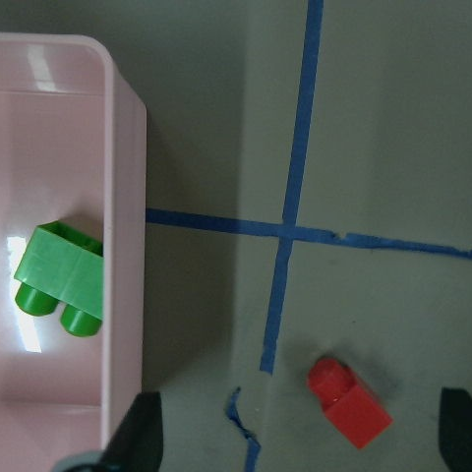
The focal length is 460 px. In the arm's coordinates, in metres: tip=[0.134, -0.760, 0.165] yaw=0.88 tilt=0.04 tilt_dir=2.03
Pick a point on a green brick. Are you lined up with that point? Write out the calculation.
Green brick: pixel (57, 281)
Where the gripper would land: (278, 300)
Gap right in the image: about -0.138 m
Gap up in the image: about 0.024 m
Image right, in the arm's axes = (cos(yaw), sin(yaw)) = (cos(0.88), sin(0.88)) = (0.637, 0.771)
Image up, in the arm's axes = (-sin(yaw), cos(yaw)) = (-0.771, 0.637)
Move = gap right * image right + gap up * image up = -0.138 * (0.637, 0.771) + 0.024 * (-0.771, 0.637) = (-0.106, -0.091) m
New position = tip + move = (0.134, -0.760) + (-0.106, -0.091) = (0.028, -0.851) m
Length of the move = sqrt((-0.106)^2 + (-0.091)^2) = 0.140 m
Lined up (within 0.02 m)? 0.140 >= 0.02, so no
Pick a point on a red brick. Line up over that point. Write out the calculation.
Red brick: pixel (345, 400)
Where the gripper would land: (278, 300)
Gap right in the image: about 0.042 m
Gap up in the image: about -0.061 m
Image right, in the arm's axes = (cos(yaw), sin(yaw)) = (cos(0.88), sin(0.88)) = (0.637, 0.771)
Image up, in the arm's axes = (-sin(yaw), cos(yaw)) = (-0.771, 0.637)
Move = gap right * image right + gap up * image up = 0.042 * (0.637, 0.771) + (-0.061) * (-0.771, 0.637) = (0.074, -0.006) m
New position = tip + move = (0.134, -0.760) + (0.074, -0.006) = (0.208, -0.766) m
Length of the move = sqrt(0.074^2 + (-0.006)^2) = 0.074 m
Lined up to begin with (within 0.02 m)? 0.074 >= 0.02, so no
